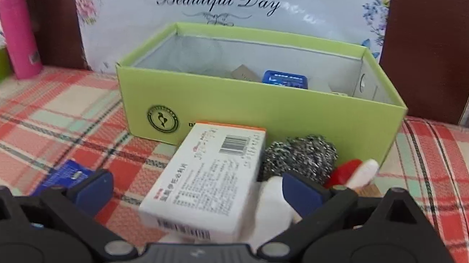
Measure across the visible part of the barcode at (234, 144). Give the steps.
True size ~ 2.0 cm
Edge pixels: (222, 143), (246, 146)
Size in pixels = sqrt((246 - 222)**2 + (146 - 143)**2) = 24 px
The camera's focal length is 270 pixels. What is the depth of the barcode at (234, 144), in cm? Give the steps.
Distance = focal length * true size / size in pixels = 270 * 2.0 / 24 = 22.5 cm
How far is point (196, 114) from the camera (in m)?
0.249
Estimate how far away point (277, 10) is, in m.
0.321
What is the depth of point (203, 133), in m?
0.231
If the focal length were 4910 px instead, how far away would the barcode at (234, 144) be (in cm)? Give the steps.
Distance = focal length * true size / size in pixels = 4910 * 2.0 / 24 = 409.2 cm
